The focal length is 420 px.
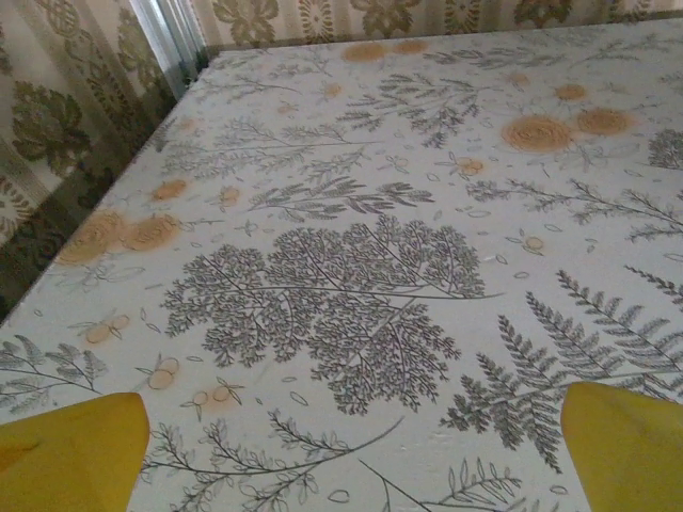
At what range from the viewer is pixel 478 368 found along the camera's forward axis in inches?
6.44

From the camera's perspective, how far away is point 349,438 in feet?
0.50

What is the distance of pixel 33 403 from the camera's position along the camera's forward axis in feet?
0.59

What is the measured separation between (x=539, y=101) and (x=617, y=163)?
2.98 inches

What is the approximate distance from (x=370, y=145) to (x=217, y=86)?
0.18 meters

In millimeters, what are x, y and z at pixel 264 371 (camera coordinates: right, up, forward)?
(-34, -49, 176)

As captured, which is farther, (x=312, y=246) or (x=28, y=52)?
(x=28, y=52)

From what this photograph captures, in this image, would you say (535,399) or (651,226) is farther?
(651,226)

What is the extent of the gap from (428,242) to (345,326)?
6.2 cm

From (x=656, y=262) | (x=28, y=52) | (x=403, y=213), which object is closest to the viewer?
(x=656, y=262)

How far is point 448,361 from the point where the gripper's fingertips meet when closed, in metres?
0.08

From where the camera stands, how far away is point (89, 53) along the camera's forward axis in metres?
0.35

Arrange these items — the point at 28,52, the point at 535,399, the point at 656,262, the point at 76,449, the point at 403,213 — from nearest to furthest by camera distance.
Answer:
1. the point at 76,449
2. the point at 535,399
3. the point at 656,262
4. the point at 403,213
5. the point at 28,52

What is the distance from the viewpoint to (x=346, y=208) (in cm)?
23.6

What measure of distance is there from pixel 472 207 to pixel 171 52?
1.237ft

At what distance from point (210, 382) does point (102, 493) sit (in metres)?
0.10

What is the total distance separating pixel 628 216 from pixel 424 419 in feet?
0.48

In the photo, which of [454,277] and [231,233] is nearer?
[454,277]

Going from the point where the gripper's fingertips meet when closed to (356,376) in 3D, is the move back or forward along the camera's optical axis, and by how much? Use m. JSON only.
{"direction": "forward", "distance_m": 0.075}

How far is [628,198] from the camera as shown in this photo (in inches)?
8.27

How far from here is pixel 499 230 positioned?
8.21 inches

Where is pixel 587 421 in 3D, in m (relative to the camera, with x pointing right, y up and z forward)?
(0.050, -0.034, 0.085)

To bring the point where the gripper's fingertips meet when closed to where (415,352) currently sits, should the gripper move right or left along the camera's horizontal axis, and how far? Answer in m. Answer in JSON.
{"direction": "right", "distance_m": 0.027}

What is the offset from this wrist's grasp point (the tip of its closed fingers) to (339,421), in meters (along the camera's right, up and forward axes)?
(-0.004, -0.029, 0.064)

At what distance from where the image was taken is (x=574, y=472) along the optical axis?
13.6 centimetres

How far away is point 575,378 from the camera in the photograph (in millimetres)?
156

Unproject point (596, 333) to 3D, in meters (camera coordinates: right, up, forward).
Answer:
(0.101, -0.031, 0.166)
